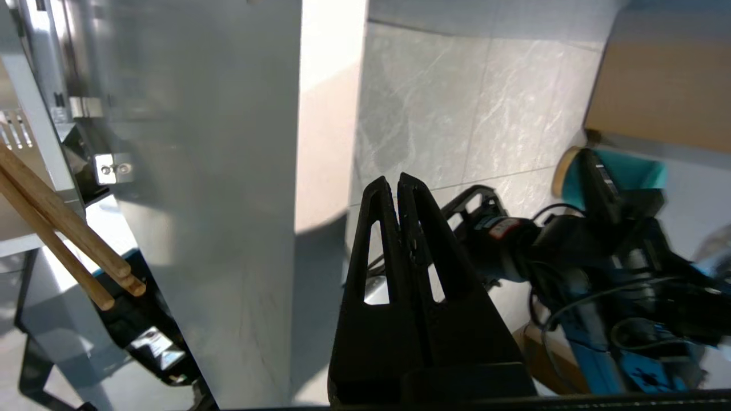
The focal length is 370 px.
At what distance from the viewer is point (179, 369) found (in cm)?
67.8

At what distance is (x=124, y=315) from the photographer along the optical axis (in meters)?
0.589

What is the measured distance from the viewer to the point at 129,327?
601 mm
